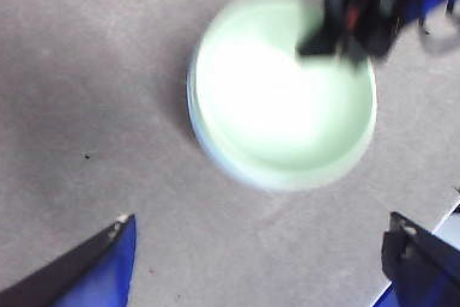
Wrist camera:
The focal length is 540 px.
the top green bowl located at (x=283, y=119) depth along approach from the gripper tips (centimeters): 30.3
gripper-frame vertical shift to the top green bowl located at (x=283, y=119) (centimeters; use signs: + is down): 8.1
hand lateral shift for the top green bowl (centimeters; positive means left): -1.8
